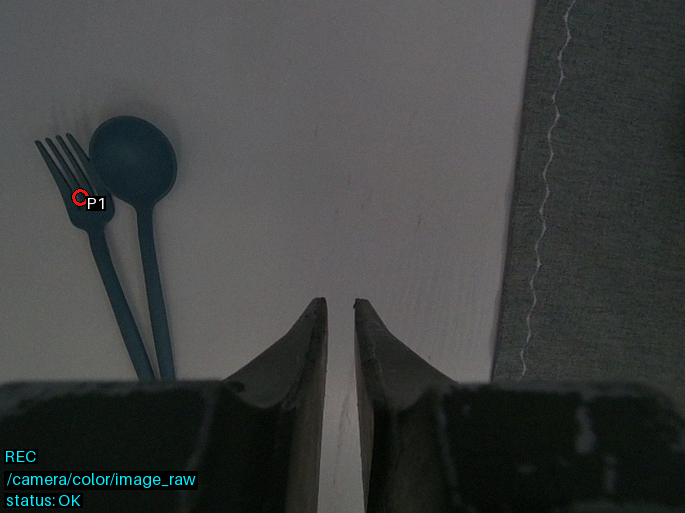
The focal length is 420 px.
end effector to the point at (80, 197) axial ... 3.2 inches.
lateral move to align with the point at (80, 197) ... 5.4 inches to the left.
